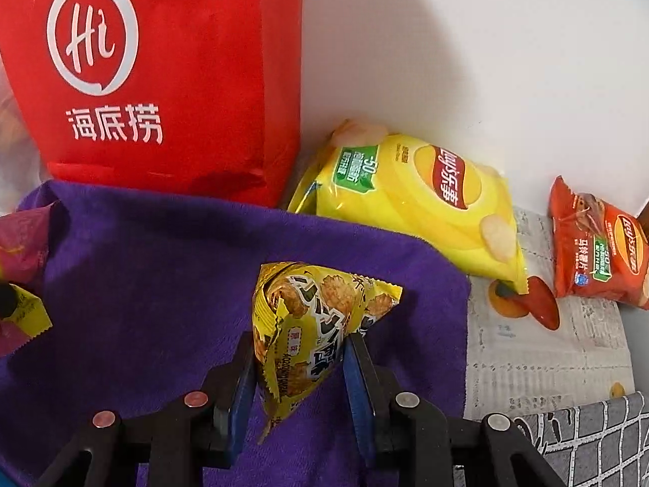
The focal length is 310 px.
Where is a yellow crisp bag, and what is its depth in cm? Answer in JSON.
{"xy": [305, 309], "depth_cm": 9.2}
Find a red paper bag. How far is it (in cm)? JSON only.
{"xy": [149, 44], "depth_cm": 11.5}
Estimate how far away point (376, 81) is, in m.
0.215
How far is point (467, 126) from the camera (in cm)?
22.6
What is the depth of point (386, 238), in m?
0.184
